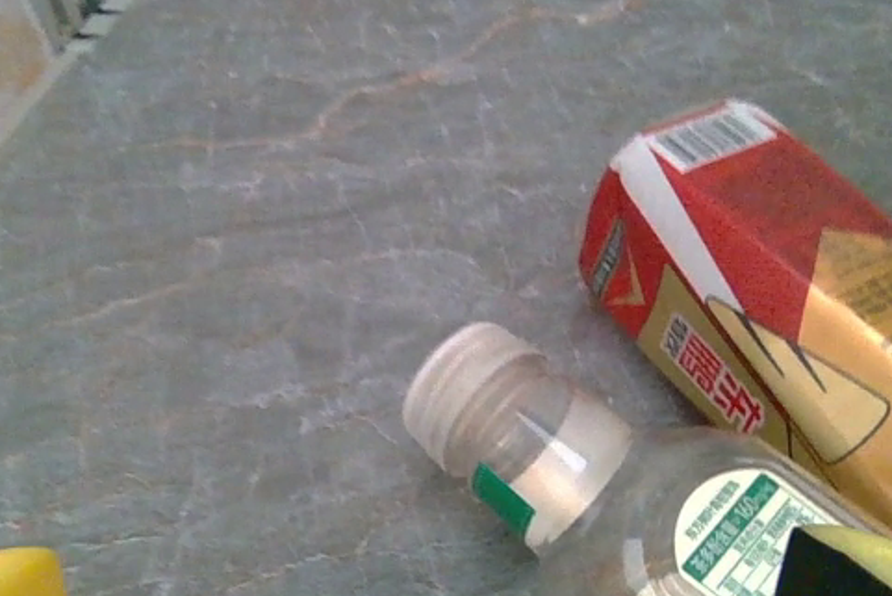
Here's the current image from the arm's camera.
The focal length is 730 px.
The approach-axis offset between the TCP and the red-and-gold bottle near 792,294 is 93 millimeters.
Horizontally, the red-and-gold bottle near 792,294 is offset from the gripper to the right.
